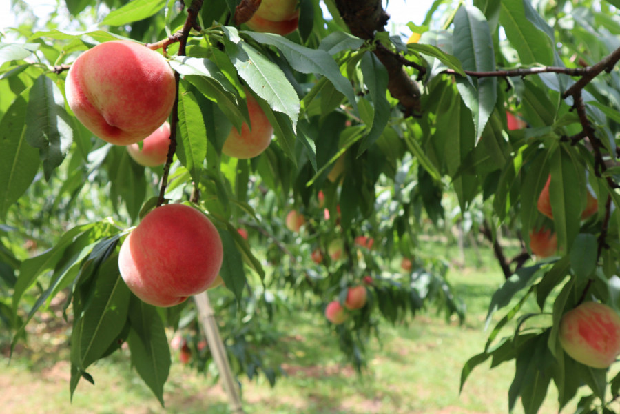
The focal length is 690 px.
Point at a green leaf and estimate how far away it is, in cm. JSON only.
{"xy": [474, 61], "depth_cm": 63.6}
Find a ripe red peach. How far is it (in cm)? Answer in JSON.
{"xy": [121, 91], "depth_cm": 52.3}
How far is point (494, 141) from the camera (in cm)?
68.0
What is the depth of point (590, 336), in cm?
79.1
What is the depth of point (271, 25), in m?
0.657
